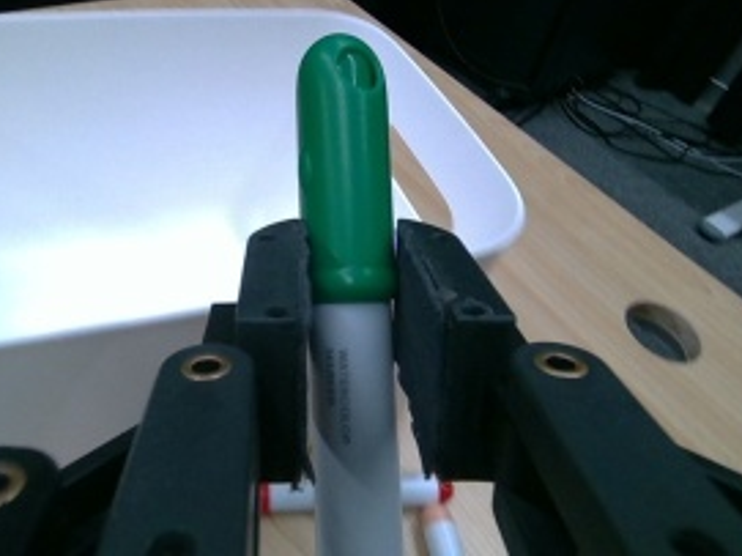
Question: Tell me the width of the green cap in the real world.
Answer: 0.6 inches.

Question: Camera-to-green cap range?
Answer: 4.0 inches.

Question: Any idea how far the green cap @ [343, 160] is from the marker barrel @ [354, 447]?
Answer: 1.8 inches.

